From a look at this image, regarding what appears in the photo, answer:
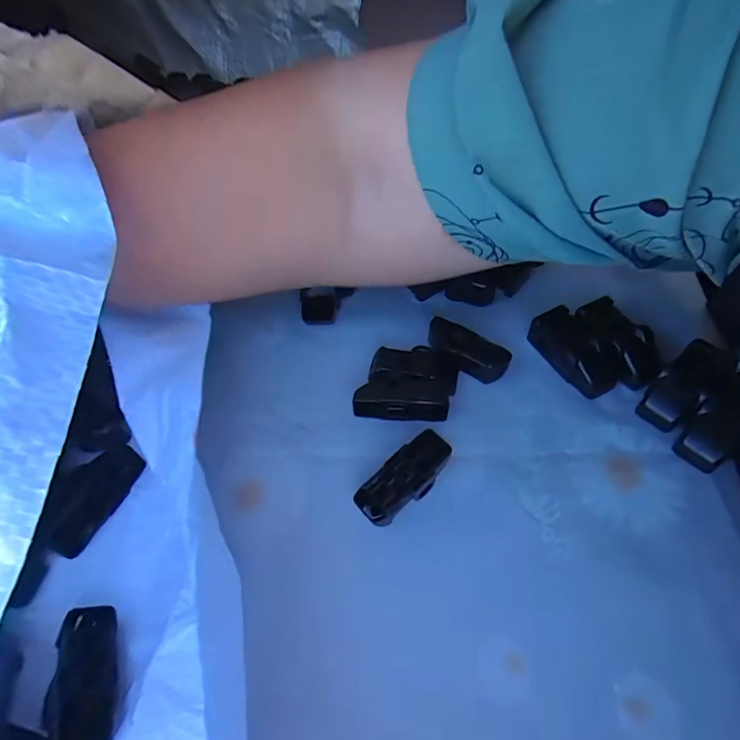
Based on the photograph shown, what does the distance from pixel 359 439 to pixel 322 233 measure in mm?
101

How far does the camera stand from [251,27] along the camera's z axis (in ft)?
1.384

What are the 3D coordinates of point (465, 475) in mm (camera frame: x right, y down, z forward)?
(45, 50, 211)

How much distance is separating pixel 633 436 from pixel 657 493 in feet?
0.094

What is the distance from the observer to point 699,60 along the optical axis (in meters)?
0.118

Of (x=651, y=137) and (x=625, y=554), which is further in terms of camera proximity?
(x=625, y=554)

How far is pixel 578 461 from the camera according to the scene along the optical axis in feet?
0.686

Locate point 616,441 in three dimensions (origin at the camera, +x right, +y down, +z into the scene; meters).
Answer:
(0.118, 0.035, 0.213)

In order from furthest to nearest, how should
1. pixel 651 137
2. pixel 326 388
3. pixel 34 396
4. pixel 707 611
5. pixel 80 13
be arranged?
pixel 80 13 > pixel 326 388 > pixel 707 611 > pixel 651 137 > pixel 34 396

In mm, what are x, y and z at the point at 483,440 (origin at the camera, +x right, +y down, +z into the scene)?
(57, 35, 222)

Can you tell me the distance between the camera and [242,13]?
1.351 ft

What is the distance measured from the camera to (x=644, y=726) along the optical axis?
15.4cm

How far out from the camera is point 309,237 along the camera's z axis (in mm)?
197

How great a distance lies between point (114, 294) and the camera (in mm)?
198

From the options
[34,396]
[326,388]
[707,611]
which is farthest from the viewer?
[326,388]

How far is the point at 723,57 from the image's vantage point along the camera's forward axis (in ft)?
0.379

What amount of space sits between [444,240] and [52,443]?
15.4 cm

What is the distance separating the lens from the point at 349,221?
0.194 m

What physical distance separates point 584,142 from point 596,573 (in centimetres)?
16.0

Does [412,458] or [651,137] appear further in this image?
[412,458]

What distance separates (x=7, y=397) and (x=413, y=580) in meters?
0.155

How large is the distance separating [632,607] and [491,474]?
0.237ft

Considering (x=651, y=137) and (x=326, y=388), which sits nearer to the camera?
(x=651, y=137)
